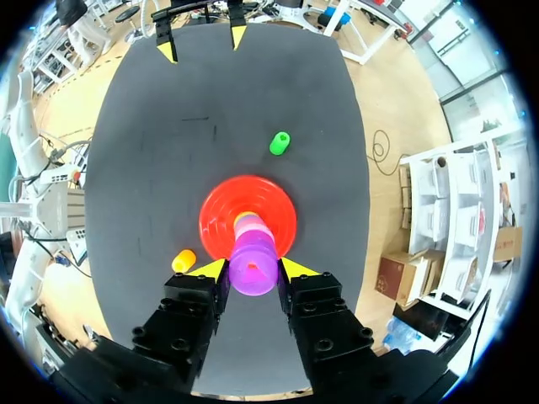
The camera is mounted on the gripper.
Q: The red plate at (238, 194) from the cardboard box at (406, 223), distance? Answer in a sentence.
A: The distance of the red plate at (238, 194) from the cardboard box at (406, 223) is about 156.3 cm.
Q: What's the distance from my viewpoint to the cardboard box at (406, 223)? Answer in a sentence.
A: The distance from the camera to the cardboard box at (406, 223) is 113.9 cm.
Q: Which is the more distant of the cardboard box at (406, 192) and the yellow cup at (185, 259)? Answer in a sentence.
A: Of the pair the cardboard box at (406, 192) and the yellow cup at (185, 259), the one farther out is the cardboard box.
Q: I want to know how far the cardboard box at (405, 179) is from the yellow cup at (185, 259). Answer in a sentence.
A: Going straight from the cardboard box at (405, 179) to the yellow cup at (185, 259) covers 165.7 cm.
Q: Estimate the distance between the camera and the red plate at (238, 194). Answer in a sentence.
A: From where the picture was taken, the red plate at (238, 194) is about 29.6 cm away.
